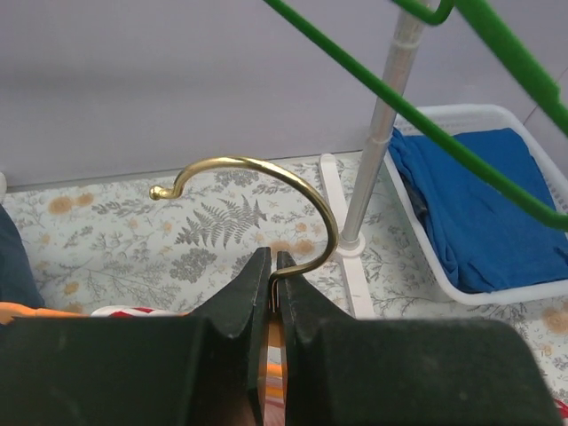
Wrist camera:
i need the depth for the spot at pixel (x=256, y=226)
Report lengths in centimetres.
The spot at pixel (x=256, y=226) sits about 58.7 cm away.

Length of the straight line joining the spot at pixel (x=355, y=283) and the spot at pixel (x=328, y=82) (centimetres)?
32.2 cm or so.

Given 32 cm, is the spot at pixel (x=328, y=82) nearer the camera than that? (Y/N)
N

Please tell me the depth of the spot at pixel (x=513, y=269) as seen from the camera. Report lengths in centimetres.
That's 46.9 cm.

